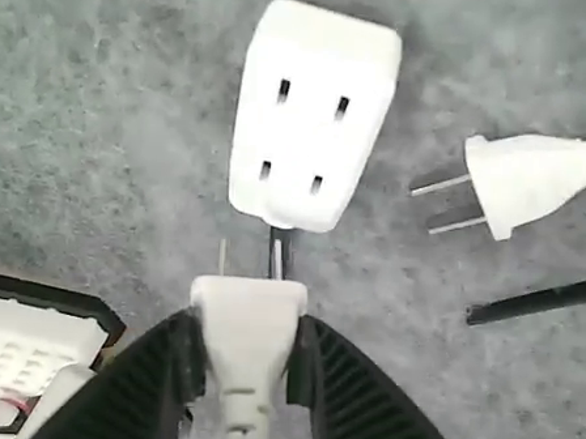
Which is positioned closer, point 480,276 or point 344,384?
point 344,384

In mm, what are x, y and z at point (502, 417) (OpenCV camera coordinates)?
(73, 69, 204)

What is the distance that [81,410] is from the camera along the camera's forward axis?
9.8cm

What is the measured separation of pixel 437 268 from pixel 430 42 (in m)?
0.066

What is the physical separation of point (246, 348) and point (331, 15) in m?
0.076

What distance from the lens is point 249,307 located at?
0.139 m

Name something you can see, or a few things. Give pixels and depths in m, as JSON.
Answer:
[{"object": "white two-prong plug", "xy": [246, 349], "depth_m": 0.132}, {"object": "white outlet block", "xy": [311, 107], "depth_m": 0.130}]

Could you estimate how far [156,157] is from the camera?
16.8 centimetres

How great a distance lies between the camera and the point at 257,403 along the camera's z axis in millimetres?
124

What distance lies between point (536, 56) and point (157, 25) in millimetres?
89

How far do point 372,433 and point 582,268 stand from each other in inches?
3.83

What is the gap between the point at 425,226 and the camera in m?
0.165

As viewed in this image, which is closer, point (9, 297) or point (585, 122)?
point (585, 122)

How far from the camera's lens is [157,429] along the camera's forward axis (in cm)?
9.9

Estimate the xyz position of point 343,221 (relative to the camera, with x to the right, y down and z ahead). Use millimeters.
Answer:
(14, 1, 169)

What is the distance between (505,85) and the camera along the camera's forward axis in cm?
13.9

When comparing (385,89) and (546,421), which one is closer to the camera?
(385,89)

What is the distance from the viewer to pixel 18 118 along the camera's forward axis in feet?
0.554
